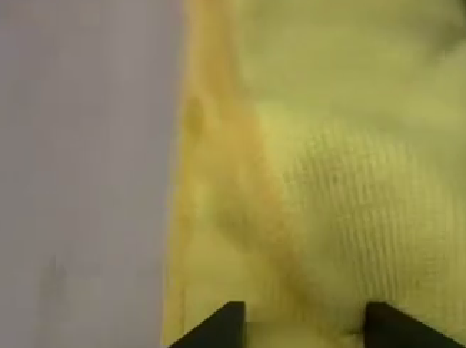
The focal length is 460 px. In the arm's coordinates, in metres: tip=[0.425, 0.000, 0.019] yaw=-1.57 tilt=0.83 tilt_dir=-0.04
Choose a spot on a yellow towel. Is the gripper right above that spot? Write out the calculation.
Yellow towel: pixel (440, 167)
Going straight down, the gripper lands at: (307, 323)
Gap right in the image ≈ 0.034 m
Gap up in the image ≈ 0.037 m
Image right, in the arm's axes = (cos(yaw), sin(yaw)) = (cos(-1.57), sin(-1.57)) = (0.001, -1.000)
Image up, in the arm's axes = (-sin(yaw), cos(yaw)) = (1.000, 0.001)
Move = gap right × image right + gap up × image up = 0.034 × (0.001, -1.000) + 0.037 × (1.000, 0.001) = (0.037, -0.034) m
Goal = tip + move = (0.425, 0.000) + (0.037, -0.034) = (0.462, -0.034) m
Distance to move = √(0.037² + (-0.034)²) = 0.050 m
Lined up (within 0.02 m)? 0.050 ≥ 0.02, so no
